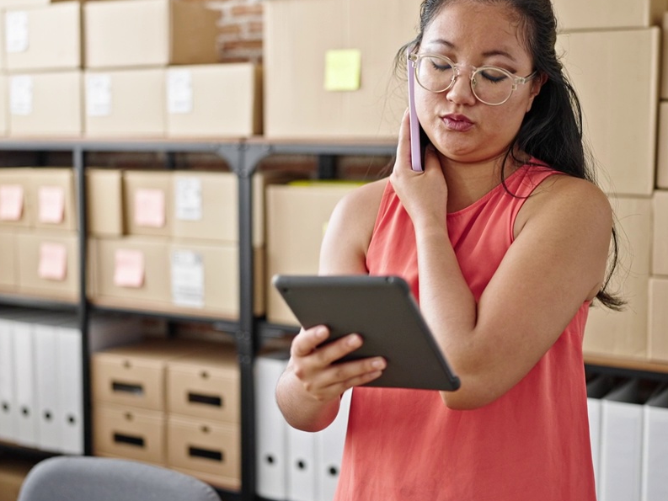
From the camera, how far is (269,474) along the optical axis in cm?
278

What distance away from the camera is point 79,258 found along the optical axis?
9.93 feet

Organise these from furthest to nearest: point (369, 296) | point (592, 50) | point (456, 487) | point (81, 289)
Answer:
point (81, 289) → point (592, 50) → point (456, 487) → point (369, 296)

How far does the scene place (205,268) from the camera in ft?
9.25

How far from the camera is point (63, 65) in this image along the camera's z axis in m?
3.00

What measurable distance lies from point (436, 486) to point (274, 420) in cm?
169

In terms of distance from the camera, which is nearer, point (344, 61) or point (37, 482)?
point (37, 482)

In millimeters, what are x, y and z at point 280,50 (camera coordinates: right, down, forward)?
(-151, -571, 2629)

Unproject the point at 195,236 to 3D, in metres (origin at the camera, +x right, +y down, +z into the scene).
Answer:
(-0.42, -0.04, 2.83)

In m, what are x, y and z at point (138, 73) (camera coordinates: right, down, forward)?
(-0.61, -0.55, 2.87)

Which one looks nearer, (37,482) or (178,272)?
(37,482)

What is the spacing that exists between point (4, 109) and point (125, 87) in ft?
1.78

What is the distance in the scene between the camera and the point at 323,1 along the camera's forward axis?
2546mm

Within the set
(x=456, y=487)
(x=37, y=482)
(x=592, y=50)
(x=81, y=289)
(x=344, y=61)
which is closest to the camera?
(x=456, y=487)

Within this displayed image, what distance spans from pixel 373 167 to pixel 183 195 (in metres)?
0.61

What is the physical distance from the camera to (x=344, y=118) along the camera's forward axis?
8.36 feet

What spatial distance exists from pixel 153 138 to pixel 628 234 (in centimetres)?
148

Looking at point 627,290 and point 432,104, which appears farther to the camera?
point 627,290

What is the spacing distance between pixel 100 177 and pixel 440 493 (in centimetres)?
216

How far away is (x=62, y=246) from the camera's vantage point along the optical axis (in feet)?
10.1

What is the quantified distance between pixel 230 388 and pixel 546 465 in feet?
6.05

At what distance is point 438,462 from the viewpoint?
3.56 feet

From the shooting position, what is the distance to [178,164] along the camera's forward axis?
3.39 m
